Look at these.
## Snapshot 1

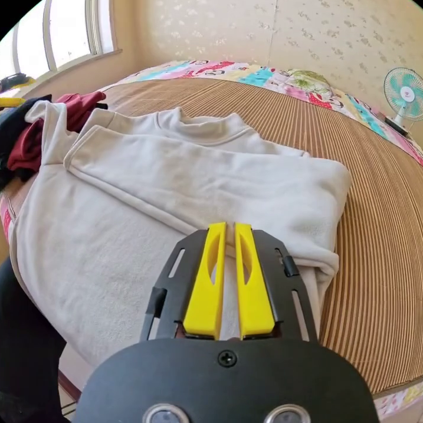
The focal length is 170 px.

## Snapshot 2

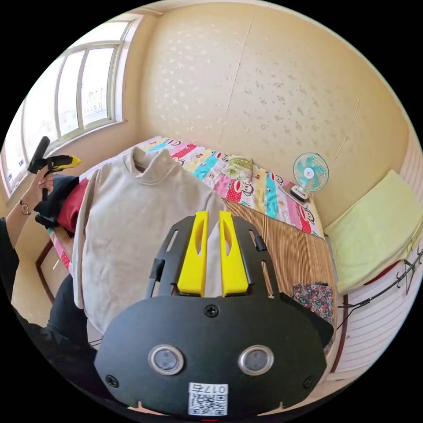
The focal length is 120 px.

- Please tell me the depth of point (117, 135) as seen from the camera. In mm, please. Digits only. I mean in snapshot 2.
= 1308
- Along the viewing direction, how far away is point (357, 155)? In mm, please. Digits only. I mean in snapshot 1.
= 374
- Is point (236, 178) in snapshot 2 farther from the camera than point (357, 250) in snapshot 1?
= Yes.
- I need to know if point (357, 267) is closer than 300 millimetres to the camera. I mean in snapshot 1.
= Yes.
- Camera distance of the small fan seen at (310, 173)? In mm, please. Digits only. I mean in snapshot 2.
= 1032
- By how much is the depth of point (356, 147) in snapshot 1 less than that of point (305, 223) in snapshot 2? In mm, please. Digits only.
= 558
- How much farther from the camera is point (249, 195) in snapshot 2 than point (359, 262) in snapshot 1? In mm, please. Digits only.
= 902
